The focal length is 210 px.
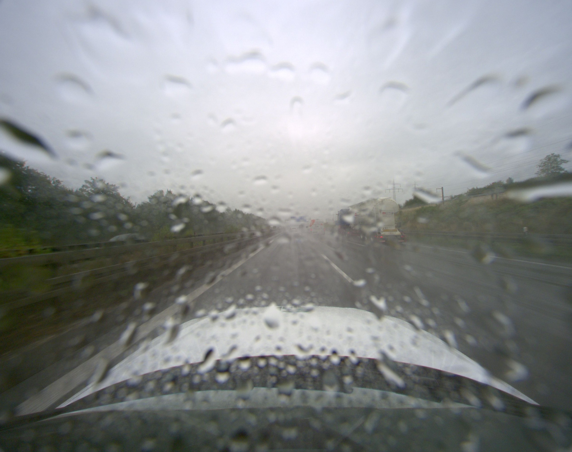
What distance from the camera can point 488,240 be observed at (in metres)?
13.5

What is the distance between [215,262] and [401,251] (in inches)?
514

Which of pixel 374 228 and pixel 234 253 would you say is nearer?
pixel 234 253

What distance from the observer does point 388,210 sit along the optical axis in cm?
1639

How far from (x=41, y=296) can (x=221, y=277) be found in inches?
147

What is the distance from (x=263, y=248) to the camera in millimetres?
15234

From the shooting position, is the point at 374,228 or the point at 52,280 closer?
the point at 52,280

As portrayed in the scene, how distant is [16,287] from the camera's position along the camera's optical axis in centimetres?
312

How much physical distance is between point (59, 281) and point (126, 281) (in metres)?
2.19

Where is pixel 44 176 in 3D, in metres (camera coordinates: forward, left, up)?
(24.93, 28.64, 5.55)

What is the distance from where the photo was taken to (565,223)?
12724mm

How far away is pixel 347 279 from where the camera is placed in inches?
243

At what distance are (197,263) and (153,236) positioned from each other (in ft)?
13.1

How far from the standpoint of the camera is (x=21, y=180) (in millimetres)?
22581

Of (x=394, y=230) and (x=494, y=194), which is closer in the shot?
(x=394, y=230)

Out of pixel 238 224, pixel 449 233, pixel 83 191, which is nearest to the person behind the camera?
pixel 238 224

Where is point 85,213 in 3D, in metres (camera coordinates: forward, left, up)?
(29.20, 27.90, 1.54)

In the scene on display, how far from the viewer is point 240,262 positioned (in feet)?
30.3

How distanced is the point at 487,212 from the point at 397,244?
11.6 metres

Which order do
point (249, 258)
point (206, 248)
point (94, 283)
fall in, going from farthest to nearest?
point (249, 258) → point (206, 248) → point (94, 283)

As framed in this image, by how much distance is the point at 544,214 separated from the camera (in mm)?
14712

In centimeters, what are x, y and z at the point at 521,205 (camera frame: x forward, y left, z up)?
(1759, -1899, 155)

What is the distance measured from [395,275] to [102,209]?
41.7m
